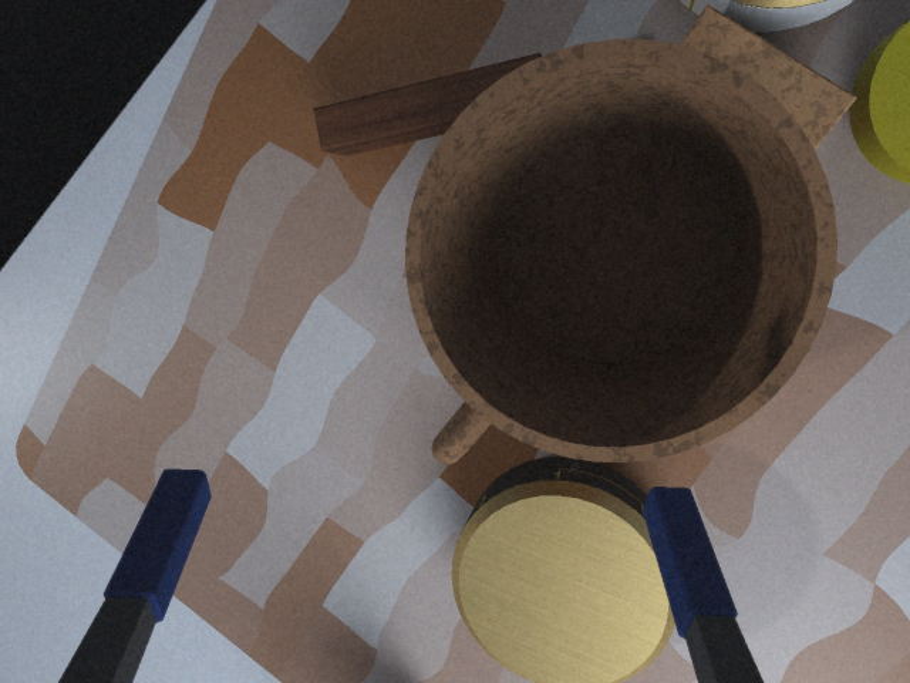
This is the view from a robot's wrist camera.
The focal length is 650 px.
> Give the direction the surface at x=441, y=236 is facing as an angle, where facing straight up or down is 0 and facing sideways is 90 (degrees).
About 89 degrees.
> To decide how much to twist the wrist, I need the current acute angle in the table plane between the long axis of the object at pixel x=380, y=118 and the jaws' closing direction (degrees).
About 13 degrees.
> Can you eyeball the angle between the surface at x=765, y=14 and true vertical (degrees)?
About 0 degrees.
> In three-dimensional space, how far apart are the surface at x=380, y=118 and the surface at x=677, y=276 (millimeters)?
About 123 mm.
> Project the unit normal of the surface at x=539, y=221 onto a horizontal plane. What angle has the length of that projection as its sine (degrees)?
About 0 degrees.
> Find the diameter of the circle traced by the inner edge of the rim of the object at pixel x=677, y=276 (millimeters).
About 91 mm.
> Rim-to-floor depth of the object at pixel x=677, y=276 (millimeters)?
About 93 mm.
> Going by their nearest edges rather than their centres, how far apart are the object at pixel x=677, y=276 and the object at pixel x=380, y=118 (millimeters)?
About 8 mm.
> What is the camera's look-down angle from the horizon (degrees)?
About 73 degrees.
